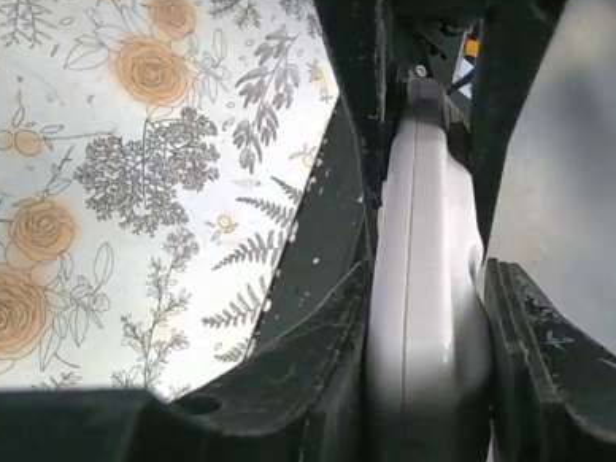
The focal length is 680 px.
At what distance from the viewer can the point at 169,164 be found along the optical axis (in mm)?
386

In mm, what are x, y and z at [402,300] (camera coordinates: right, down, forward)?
(16, 12, 113)

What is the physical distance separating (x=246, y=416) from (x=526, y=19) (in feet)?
0.368

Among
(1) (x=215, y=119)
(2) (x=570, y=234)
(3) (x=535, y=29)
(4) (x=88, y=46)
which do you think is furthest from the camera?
(2) (x=570, y=234)

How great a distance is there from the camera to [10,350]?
0.326 meters

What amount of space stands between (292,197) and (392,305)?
0.312m

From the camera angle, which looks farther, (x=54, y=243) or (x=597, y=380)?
(x=54, y=243)

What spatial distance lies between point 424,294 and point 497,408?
22mm

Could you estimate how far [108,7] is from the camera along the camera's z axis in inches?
15.39

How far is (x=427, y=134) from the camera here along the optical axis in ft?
0.525

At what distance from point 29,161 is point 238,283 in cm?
11.7

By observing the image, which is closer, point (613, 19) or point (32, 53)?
point (32, 53)

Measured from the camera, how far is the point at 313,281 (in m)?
0.416

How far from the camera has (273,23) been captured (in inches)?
17.68

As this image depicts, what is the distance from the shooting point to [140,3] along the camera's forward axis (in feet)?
1.317

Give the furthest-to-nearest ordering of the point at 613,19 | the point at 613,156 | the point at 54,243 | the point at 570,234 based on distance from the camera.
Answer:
the point at 613,19 > the point at 613,156 > the point at 570,234 > the point at 54,243

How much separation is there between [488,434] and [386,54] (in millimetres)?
92

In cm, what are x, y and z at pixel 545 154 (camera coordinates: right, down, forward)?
(20.9, -6.7, 57.7)

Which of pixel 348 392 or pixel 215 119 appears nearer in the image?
pixel 348 392

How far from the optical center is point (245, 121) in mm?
419

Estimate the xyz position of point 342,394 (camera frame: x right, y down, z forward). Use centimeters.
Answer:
(0.5, 2.1, 9.2)

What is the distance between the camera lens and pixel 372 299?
0.384 ft

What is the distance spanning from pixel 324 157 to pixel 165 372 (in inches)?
6.45
